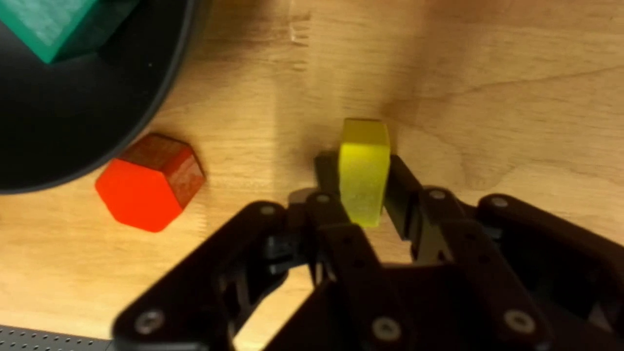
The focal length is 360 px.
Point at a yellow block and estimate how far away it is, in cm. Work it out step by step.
Position in the image: (364, 170)
Endpoints: (338, 171), (388, 174)
Size in the image = √((388 - 338)² + (174 - 171)²) = 50 px
Real size ≈ 2.0 cm
Depth = focal length · real size / size in the image = 360 · 2.0 / 50 = 14.4 cm
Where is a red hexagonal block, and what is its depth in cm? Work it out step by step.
Position in the image: (141, 195)
Endpoints: (112, 215), (193, 150)
Size in the image = √((193 - 112)² + (215 - 150)²) = 104 px
Real size ≈ 4.9 cm
Depth = focal length · real size / size in the image = 360 · 4.9 / 104 = 17.0 cm
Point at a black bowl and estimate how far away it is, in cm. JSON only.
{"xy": [178, 63], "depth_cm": 10.7}
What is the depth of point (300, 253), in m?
0.120
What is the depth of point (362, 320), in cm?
6.8
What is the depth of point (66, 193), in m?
0.214
